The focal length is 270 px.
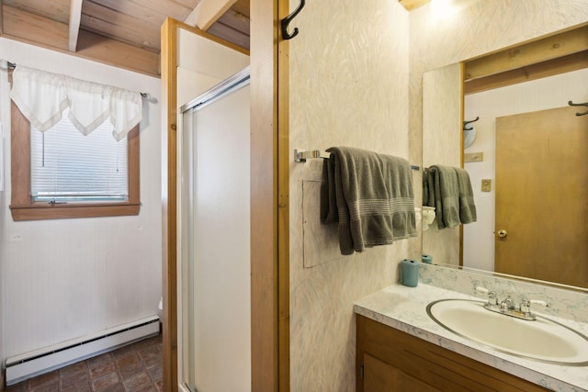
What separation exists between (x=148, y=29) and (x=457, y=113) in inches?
87.0

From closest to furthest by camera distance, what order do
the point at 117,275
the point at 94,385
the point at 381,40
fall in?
the point at 381,40, the point at 94,385, the point at 117,275

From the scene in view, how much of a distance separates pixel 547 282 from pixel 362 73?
3.79ft

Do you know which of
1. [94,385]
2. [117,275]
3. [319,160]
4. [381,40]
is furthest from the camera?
[117,275]

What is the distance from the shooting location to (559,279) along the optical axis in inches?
42.2

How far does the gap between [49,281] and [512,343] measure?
279cm

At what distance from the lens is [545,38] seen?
1.10 meters

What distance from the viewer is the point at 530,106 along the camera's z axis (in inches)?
44.9

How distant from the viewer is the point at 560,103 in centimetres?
107

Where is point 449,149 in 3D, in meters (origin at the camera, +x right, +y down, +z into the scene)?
(0.79, -0.24, 1.37)

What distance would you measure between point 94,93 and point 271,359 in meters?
2.30

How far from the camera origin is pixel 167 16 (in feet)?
6.12

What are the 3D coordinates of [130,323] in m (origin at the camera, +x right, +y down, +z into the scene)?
(-1.39, 1.08, 2.29)

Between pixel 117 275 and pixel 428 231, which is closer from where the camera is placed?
pixel 428 231

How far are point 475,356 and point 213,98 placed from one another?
57.7 inches

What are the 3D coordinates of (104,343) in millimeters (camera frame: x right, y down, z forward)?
(-1489, 1161, 2121)

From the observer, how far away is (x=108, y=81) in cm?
219

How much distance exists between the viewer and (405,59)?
148cm

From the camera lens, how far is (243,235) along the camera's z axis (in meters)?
1.19

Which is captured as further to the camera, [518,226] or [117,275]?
[117,275]

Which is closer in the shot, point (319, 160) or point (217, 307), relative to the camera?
point (319, 160)

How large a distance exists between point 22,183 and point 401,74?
8.34 feet

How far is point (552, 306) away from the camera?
3.51ft
